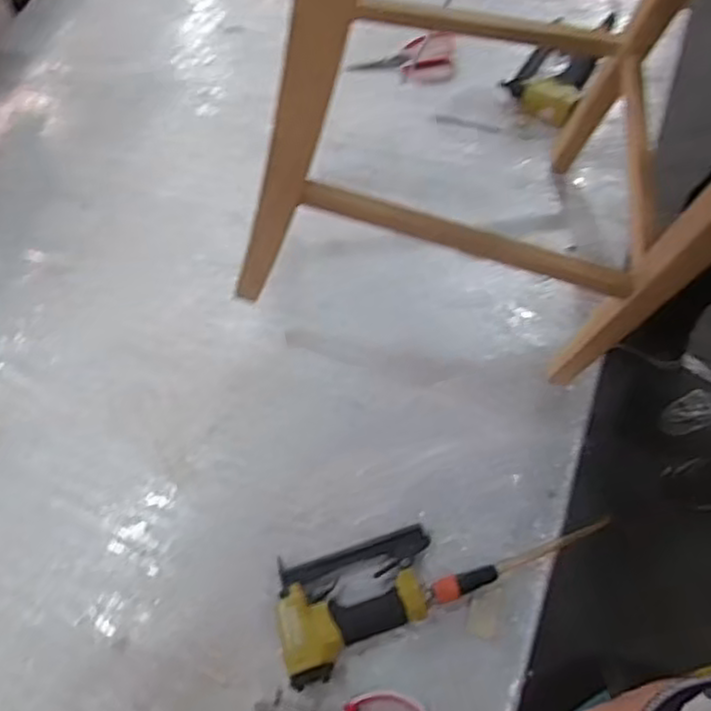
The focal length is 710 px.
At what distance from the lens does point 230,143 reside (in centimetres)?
117.0

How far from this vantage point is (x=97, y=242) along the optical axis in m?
1.128

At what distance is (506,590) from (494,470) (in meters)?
0.144

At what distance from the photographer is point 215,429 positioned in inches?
37.41

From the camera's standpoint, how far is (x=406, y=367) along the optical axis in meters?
0.967

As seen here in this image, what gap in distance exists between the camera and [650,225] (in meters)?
0.769

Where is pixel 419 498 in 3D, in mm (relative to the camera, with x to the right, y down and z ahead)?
(81, 177, 899)

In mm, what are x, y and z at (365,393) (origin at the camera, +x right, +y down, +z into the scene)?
(15, 50, 963)

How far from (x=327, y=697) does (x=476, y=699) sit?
0.165 meters

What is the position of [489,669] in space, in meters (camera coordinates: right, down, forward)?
(0.153, 0.354, 0.823)

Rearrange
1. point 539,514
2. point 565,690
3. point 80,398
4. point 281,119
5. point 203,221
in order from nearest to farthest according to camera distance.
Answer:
point 281,119 < point 539,514 < point 80,398 < point 203,221 < point 565,690

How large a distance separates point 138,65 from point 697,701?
128.1 centimetres

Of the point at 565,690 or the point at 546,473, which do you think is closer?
the point at 546,473

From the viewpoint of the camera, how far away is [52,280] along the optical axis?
1101mm

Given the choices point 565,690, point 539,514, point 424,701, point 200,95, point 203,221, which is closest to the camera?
point 424,701

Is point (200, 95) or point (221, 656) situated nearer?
point (221, 656)

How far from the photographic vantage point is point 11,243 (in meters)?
1.140

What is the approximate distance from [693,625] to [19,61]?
1.685m

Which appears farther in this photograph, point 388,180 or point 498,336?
point 388,180

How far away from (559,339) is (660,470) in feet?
2.143

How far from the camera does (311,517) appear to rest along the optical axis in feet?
2.957

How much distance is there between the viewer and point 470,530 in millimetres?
880

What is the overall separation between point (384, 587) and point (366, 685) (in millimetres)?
105
